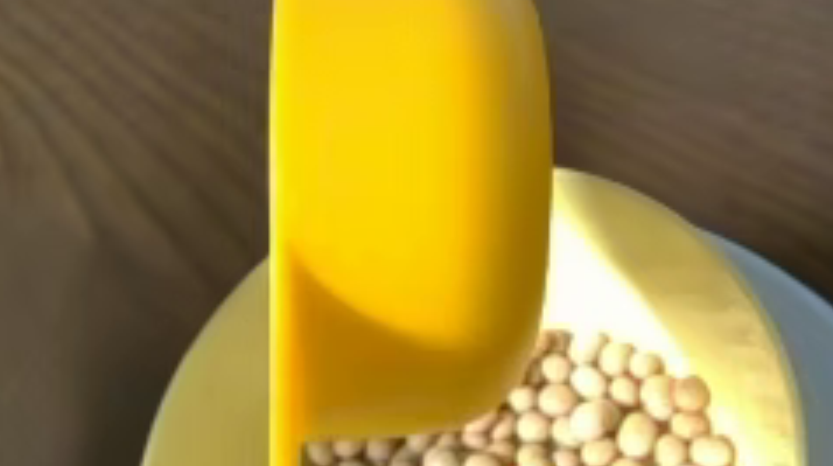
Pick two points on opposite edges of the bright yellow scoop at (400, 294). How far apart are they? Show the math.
Actual size ≈ 2.6 cm
Opposite edges: (271, 294), (540, 294)
Size in the image = 540 − 271 = 269 px
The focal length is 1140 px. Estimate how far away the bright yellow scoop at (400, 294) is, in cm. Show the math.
Depth = focal length × actual size / size in the image = 1140 × 2.6 / 269 = 11.0 cm
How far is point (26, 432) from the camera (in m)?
0.362
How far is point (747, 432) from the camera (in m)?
0.203
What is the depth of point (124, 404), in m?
0.347
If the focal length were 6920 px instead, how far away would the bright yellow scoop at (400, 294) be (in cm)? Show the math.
Depth = focal length × actual size / size in the image = 6920 × 2.6 / 269 = 66.9 cm
